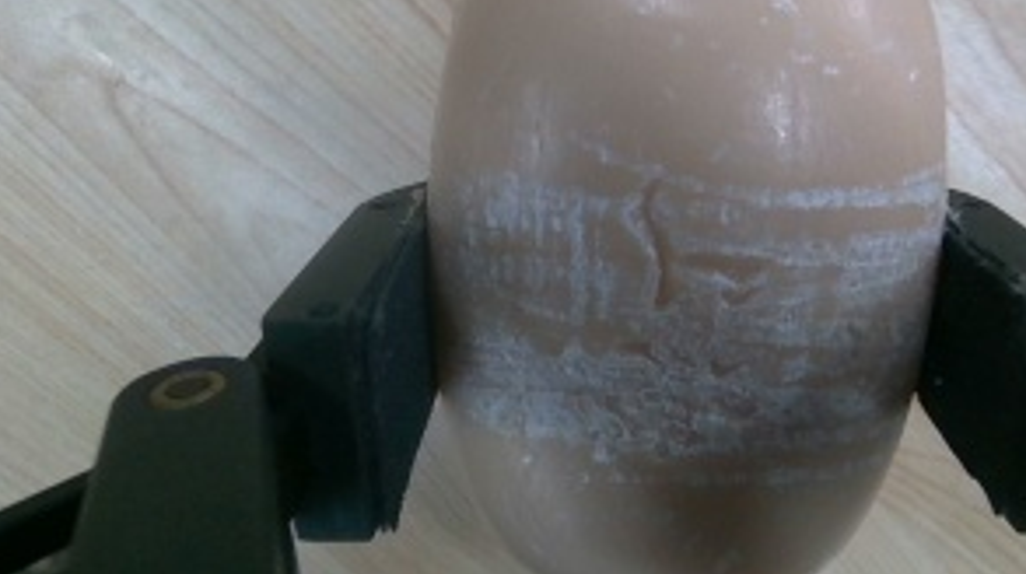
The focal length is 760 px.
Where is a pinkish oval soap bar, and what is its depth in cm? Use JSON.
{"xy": [691, 187], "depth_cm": 6.1}
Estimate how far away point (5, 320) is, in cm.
13.5
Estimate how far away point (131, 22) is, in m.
0.119
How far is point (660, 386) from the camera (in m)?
0.067
